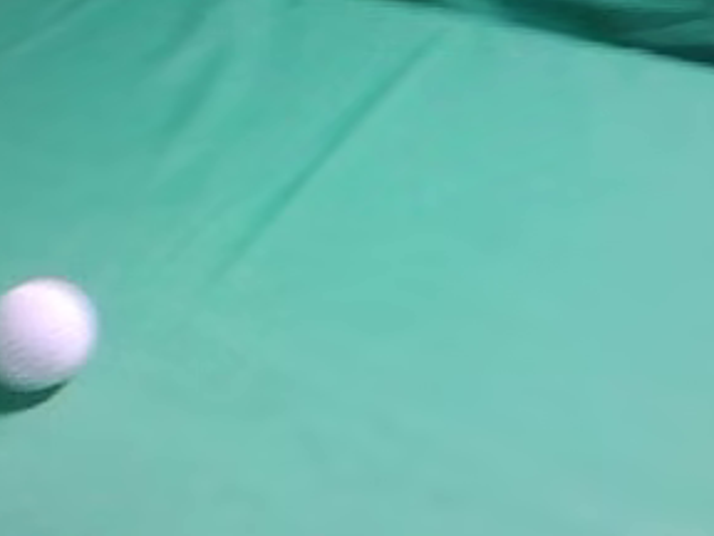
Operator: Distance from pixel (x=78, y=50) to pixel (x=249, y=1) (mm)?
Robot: The distance is about 116 mm.
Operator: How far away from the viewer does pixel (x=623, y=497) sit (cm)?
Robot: It's about 43.6 cm away.
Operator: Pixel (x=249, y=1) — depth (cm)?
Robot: Roughly 76.0 cm.
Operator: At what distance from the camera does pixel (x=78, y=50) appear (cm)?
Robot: It's 70.9 cm away.
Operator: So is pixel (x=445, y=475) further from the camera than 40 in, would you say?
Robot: no
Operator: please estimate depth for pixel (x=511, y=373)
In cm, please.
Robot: Approximately 48.6 cm.
